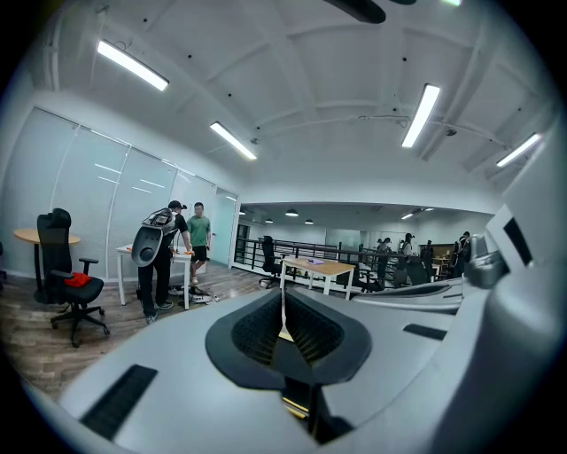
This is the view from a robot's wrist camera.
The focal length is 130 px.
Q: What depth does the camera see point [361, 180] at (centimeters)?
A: Roughly 301.7 centimeters from the viewpoint.
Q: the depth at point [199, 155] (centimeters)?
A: 285.6 centimeters, roughly.
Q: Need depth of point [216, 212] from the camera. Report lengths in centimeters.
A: I'd estimate 416.1 centimeters.
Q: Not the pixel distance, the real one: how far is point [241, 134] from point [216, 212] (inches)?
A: Straight line: 99.1 inches.
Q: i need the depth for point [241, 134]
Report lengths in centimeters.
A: Around 297.3 centimeters.
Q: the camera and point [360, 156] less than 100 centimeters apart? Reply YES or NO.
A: NO
